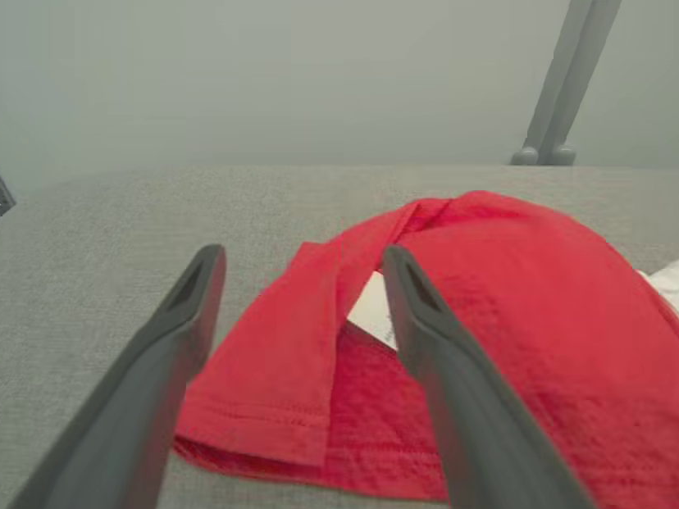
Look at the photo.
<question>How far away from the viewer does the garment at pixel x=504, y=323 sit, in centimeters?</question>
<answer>Estimated at 17.0 centimeters.</answer>
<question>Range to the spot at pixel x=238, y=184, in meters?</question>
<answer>The camera is 0.357 meters from the spot at pixel x=238, y=184.</answer>
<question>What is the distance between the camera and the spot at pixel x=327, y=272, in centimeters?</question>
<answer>Around 18.9 centimeters.</answer>
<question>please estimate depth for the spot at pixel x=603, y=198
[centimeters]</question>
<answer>Roughly 34.8 centimeters.</answer>
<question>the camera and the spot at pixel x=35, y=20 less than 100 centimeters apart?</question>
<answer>yes</answer>
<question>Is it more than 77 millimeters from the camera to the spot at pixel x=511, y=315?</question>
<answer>yes</answer>
